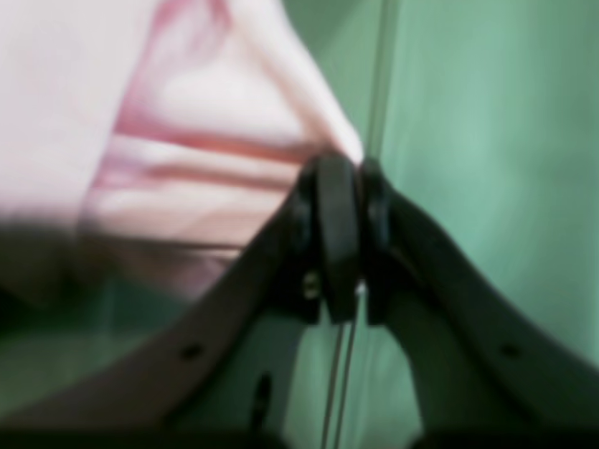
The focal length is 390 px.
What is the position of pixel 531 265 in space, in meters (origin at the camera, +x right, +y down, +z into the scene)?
(0.142, 0.025, 0.223)

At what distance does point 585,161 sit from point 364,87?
145mm

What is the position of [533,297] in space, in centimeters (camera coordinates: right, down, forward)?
(14.3, 4.5, 22.4)

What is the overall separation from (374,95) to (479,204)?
0.291 feet

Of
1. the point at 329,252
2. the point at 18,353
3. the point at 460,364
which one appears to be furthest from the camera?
the point at 18,353

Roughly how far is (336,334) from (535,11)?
0.739ft

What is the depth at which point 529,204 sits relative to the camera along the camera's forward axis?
8.71 inches

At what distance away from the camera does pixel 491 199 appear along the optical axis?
22.1 cm

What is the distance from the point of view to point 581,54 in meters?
0.217

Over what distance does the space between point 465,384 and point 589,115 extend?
24.0cm

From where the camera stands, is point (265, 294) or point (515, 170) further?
point (515, 170)

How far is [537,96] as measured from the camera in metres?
0.218

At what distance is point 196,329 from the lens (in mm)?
67

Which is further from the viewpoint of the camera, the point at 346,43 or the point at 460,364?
the point at 346,43

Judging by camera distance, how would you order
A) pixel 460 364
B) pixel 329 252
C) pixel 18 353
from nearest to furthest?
pixel 460 364
pixel 329 252
pixel 18 353

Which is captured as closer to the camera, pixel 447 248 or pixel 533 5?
pixel 447 248

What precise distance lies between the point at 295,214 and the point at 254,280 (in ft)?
0.076

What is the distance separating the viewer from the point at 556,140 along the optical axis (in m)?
0.219

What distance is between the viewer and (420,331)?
0.251 ft

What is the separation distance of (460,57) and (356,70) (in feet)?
0.206

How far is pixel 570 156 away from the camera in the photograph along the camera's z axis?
8.64 inches

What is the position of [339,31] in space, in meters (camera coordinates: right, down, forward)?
(0.023, -0.106, 0.213)

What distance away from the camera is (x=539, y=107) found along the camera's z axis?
218 millimetres
